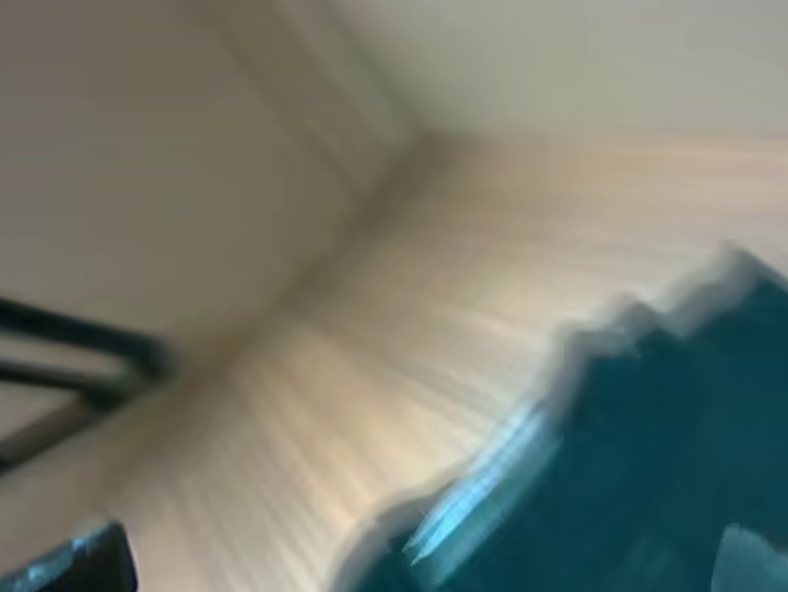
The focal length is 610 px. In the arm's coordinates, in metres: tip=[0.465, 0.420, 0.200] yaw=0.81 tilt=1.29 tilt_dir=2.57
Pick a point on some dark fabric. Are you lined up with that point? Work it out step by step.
Dark fabric: pixel (749, 422)
Spot straight below the gripper: below the picture
Offset right in the picture: about 0.047 m
Offset up in the picture: about 0.138 m
Picture right, in the arm's axes = (cos(yaw), sin(yaw)) = (cos(0.81), sin(0.81)) = (0.689, 0.724)
Picture up, in the arm's axes = (-sin(yaw), cos(yaw)) = (-0.724, 0.689)
Move = offset right * picture right + offset up * picture up = 0.047 * (0.689, 0.724) + 0.138 * (-0.724, 0.689) = (-0.068, 0.129) m
New position = tip + move = (0.465, 0.420) + (-0.068, 0.129) = (0.397, 0.549) m
Length of the move = sqrt((-0.068)^2 + 0.129^2) = 0.146 m
Lined up (within 0.02 m)? 0.146 >= 0.02, so no
